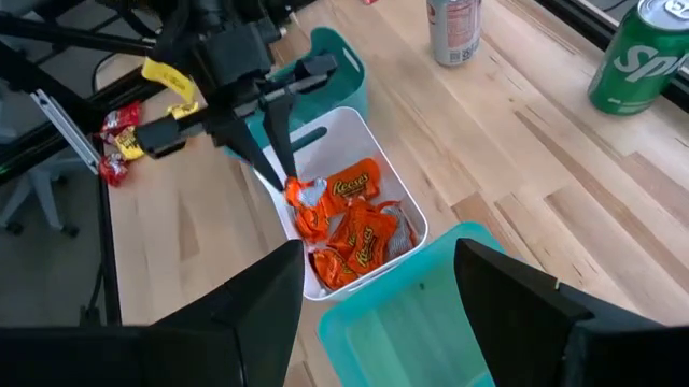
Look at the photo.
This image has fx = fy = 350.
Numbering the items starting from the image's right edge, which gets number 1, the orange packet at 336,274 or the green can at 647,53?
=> the green can
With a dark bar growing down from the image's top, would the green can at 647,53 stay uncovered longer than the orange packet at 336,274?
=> no
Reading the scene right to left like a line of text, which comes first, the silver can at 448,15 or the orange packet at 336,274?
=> the silver can
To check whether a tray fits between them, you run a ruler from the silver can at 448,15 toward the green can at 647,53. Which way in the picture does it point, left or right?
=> right
